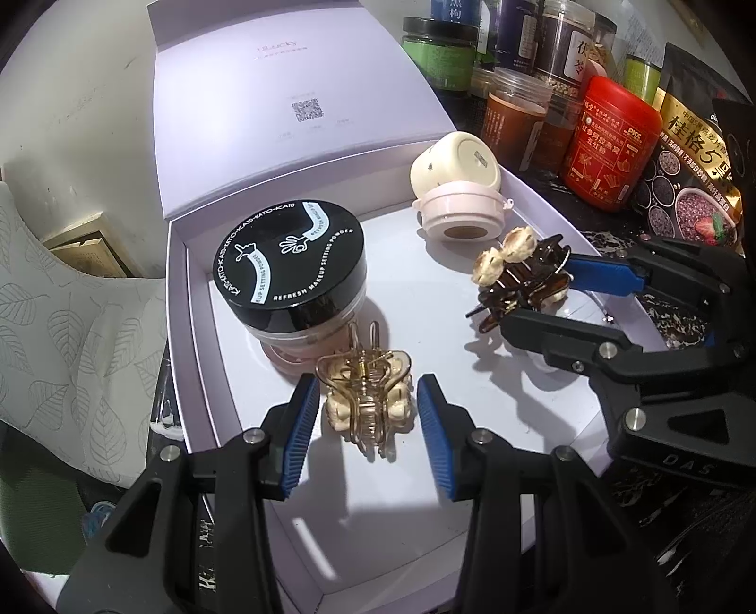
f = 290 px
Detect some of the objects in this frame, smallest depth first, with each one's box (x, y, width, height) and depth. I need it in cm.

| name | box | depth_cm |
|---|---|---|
| black lid powder jar | [213, 200, 154, 173] | 10.9 |
| small cream container | [413, 181, 101, 61] | 15.9 |
| small cream container | [410, 132, 91, 67] | 16.0 |
| white cardboard box | [150, 0, 458, 614] | 16.4 |
| clear jar | [481, 68, 71, 104] | 19.1 |
| clear jar | [532, 94, 51, 79] | 21.2 |
| clear jar | [467, 68, 28, 69] | 22.0 |

